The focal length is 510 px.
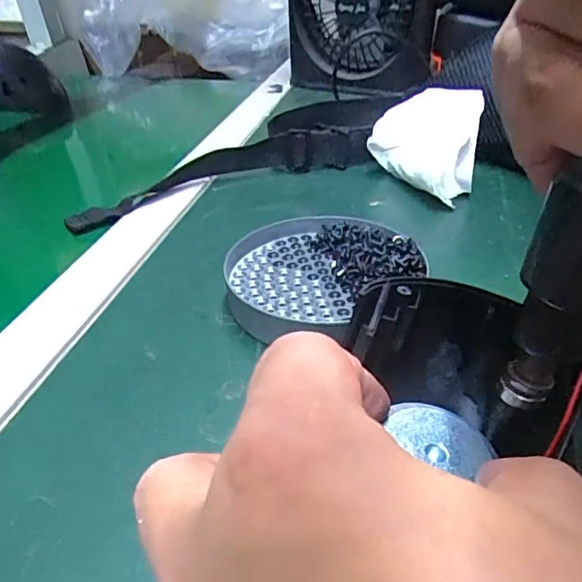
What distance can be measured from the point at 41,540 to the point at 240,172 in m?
0.338

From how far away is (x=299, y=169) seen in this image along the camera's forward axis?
1.537 ft

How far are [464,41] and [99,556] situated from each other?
2.159 feet

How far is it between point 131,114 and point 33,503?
2.860 ft

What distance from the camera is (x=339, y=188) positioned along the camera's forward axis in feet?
1.461

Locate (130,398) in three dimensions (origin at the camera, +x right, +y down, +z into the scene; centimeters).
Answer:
(-7.6, 5.3, 24.3)

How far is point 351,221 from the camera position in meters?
0.336

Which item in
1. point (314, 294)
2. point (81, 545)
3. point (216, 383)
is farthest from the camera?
point (314, 294)

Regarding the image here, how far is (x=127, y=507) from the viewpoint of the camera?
0.191 metres

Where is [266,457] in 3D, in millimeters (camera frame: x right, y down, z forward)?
(-4, 25, 73)

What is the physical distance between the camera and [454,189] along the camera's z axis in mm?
398

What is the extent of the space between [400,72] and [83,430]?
0.580m

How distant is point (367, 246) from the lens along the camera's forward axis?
311 mm

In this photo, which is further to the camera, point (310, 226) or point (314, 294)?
point (310, 226)

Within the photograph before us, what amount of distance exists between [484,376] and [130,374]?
16.8 cm

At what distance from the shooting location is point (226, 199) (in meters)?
0.431

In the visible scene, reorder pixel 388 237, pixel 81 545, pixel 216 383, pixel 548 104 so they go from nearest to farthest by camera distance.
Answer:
pixel 548 104 → pixel 81 545 → pixel 216 383 → pixel 388 237

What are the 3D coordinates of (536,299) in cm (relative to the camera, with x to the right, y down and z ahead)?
(8.8, 0.4, 17.9)

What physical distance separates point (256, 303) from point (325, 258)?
0.192 feet

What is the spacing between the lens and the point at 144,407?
0.238 m

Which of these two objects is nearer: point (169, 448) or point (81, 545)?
point (81, 545)

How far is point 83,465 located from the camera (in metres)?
0.209

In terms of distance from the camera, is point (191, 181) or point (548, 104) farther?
point (191, 181)
